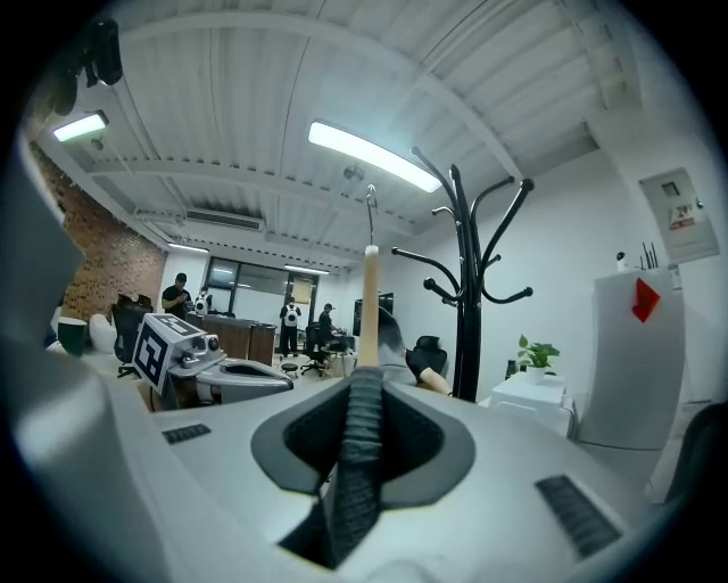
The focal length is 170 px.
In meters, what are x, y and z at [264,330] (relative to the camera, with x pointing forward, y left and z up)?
(2.182, 1.455, -0.584)

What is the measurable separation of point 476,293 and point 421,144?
65.75 inches

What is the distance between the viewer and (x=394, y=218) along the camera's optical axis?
2454mm

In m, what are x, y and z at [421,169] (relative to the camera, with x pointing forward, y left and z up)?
(1.153, -0.427, 0.949)

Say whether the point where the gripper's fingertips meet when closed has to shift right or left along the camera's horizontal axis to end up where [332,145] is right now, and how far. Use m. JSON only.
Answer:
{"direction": "left", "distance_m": 0.240}

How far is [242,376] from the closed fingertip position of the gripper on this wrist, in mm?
139

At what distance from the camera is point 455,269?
74.12 inches

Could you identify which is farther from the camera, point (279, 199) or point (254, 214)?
point (254, 214)

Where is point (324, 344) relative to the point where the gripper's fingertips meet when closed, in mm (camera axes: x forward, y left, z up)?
(3037, 804, -998)

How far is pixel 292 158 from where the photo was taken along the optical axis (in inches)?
58.99

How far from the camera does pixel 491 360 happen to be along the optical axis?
4.361 ft

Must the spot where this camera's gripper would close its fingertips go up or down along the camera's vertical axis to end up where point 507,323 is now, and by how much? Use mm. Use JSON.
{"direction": "down", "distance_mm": 255}

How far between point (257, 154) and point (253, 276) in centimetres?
350.6

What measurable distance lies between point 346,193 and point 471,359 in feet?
7.585

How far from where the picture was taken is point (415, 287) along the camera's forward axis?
245.8cm

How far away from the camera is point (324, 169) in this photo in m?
1.665

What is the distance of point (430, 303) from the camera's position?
2.162 meters

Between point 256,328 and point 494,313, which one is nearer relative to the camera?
point 494,313

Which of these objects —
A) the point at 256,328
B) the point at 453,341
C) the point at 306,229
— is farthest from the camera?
the point at 306,229

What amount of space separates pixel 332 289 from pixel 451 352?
366.8 cm

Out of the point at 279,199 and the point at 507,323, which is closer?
the point at 507,323

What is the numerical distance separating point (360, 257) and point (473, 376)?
3.973 meters

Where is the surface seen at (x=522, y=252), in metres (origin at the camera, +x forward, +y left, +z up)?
(1.206, -1.396, 0.336)

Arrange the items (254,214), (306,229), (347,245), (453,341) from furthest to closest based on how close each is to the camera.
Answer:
(347,245) → (306,229) → (254,214) → (453,341)

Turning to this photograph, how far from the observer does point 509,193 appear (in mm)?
1319

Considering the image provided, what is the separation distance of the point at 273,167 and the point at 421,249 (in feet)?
7.377

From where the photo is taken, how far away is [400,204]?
7.209 ft
